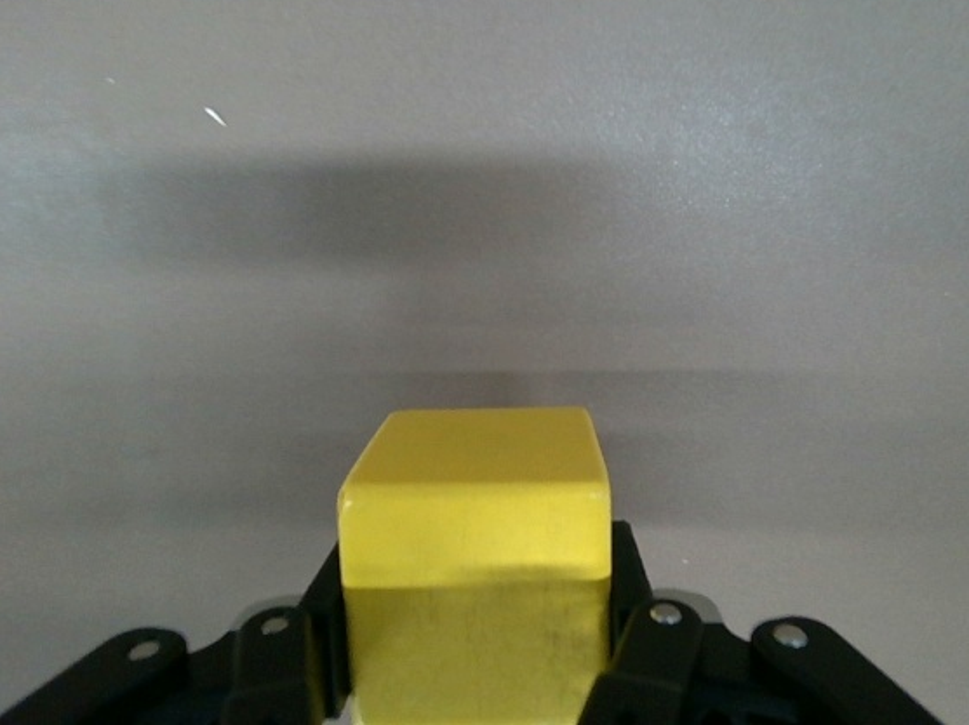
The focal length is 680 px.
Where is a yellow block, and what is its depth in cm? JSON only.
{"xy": [475, 512], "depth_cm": 11.6}
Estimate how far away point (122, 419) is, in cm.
21.3
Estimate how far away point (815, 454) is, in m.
0.209
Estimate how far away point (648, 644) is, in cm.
10.6
